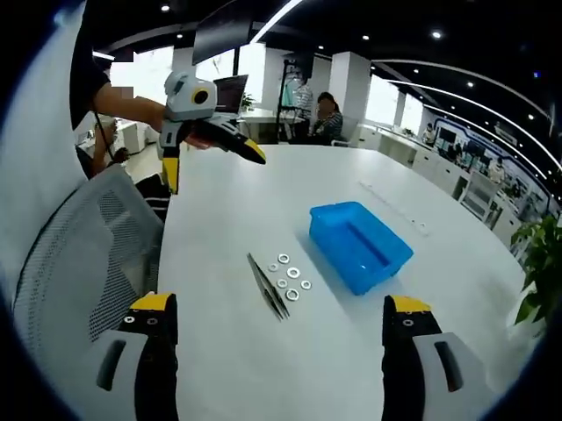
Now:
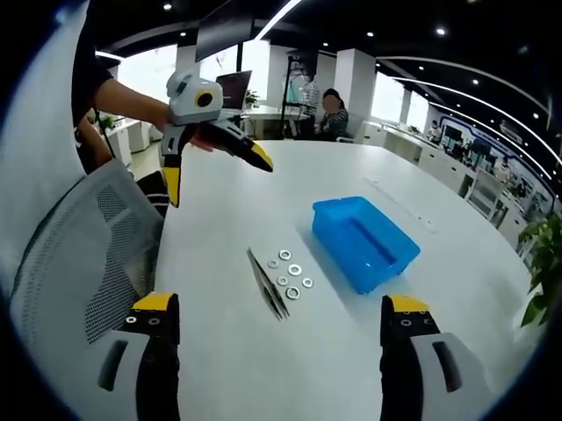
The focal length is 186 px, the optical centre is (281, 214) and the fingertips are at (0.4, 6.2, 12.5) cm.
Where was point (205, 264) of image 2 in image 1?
[205, 268]
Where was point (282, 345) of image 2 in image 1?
[283, 344]
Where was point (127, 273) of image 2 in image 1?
[127, 275]
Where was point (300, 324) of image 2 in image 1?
[299, 324]
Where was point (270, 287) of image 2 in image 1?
[271, 289]
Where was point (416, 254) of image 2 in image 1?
[409, 257]
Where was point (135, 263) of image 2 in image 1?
[134, 265]
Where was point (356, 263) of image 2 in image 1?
[352, 266]
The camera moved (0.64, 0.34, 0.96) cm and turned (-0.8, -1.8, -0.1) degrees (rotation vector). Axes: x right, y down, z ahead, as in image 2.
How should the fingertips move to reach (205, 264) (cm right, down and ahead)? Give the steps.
Match in image 1: (205, 268)
Lens distortion: small
With the camera's turn undone = (205, 268) rotated by (0.8, 1.8, 0.1) degrees = (212, 264)
Parallax in x = 212 - 205 = 7 px, too small to triangulate
Depth by eye: about 24.7 cm
Right of the camera: about -11.2 cm
Down from the camera: about 7.3 cm
Offset = (right, down, depth) - fingertips = (-11.2, 7.3, 24.7) - (0.4, 6.2, 12.5) = (-11.6, 1.1, 12.2) cm
Is that point where the fingertips would close? no
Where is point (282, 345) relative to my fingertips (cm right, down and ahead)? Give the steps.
Match in image 1: (283, 344)
Lens distortion: too large to triangulate
Depth by eye: about 16.6 cm
Right of the camera: about 0.0 cm
Down from the camera: about 14.3 cm
Offset = (right, down, depth) - fingertips = (0.0, 14.3, 16.6) - (0.4, 6.2, 12.5) = (-0.4, 8.1, 4.1) cm
Is that point where the fingertips would close? no
